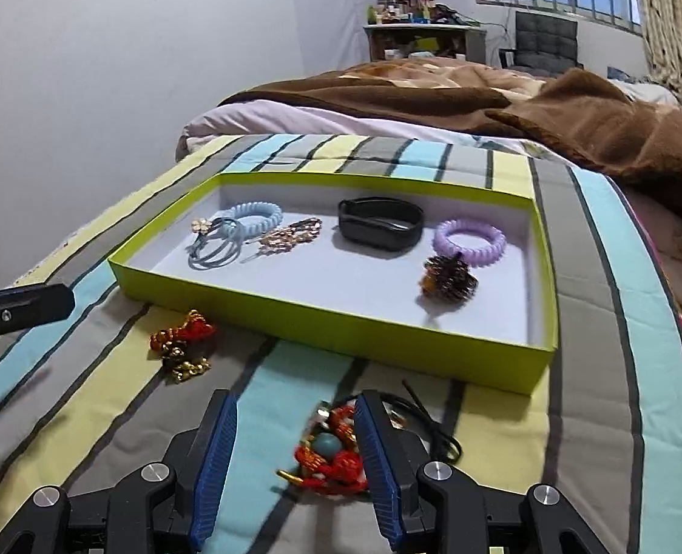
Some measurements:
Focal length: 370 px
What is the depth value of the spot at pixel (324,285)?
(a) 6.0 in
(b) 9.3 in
b
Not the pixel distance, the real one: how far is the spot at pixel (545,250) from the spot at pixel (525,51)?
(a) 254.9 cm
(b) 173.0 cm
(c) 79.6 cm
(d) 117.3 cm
a
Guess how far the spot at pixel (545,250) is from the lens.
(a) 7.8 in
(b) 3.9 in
a
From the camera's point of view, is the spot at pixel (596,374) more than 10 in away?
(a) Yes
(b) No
b
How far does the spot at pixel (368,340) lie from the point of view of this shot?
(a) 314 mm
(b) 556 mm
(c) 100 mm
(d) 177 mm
d
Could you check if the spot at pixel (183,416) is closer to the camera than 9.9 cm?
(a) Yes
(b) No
b
